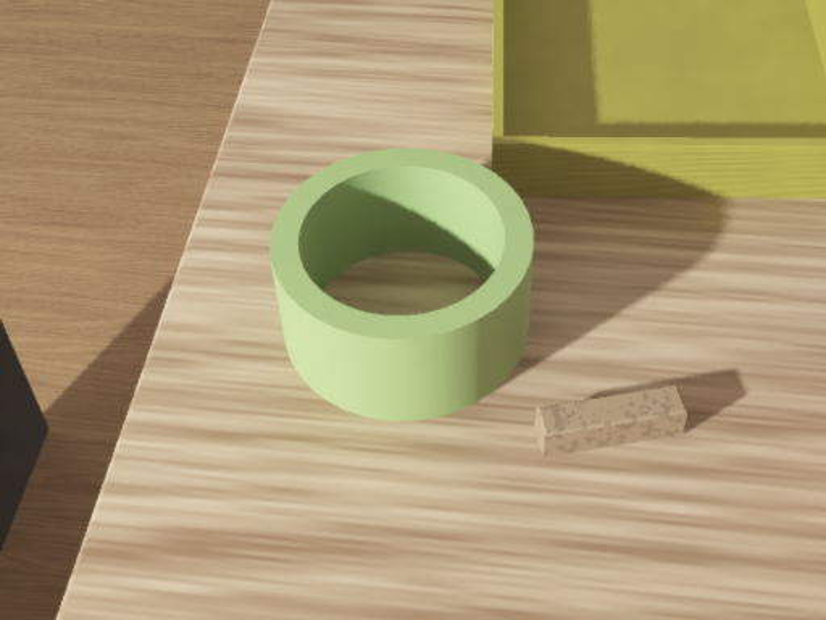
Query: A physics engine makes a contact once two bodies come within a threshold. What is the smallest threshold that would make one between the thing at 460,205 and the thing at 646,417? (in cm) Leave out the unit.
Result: 2
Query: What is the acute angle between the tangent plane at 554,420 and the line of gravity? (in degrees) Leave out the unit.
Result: 90
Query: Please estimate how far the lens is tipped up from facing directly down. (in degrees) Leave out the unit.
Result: 41
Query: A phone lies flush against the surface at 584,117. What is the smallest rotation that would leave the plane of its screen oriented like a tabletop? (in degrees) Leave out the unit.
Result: 0
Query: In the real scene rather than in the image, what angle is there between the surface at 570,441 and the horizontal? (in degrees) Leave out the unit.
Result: 90
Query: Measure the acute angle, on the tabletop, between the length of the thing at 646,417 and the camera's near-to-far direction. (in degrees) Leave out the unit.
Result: 82
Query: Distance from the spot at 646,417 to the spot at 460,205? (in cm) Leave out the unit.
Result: 11
